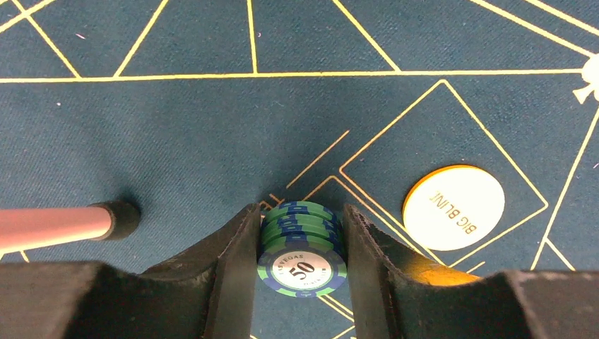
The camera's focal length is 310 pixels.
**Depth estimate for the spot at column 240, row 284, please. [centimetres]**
9.9 cm

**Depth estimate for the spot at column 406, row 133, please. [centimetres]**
13.6 cm

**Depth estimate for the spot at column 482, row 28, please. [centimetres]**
11.6 cm

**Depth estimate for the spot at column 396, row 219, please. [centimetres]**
15.7 cm

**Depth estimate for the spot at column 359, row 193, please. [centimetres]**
15.0 cm

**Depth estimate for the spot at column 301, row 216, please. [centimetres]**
13.6 cm

